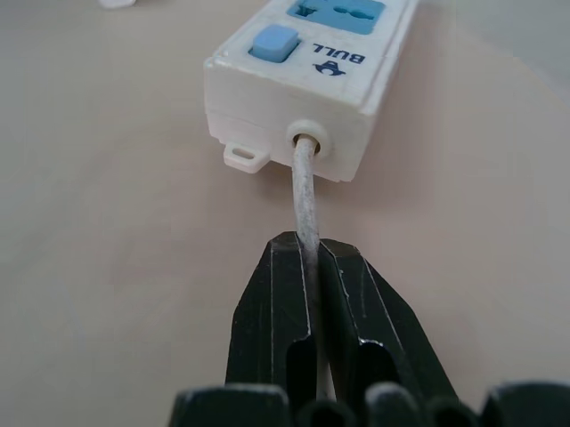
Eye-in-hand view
Distance of the power strip at pixel <312, 79> relative to pixel <125, 280>? Round it. -> ~9 cm
Distance of pixel <313, 237> relative to pixel <313, 35>? Round it. -> ~8 cm
Distance of pixel <337, 154> relative to pixel <415, 332>? Round it. -> ~7 cm
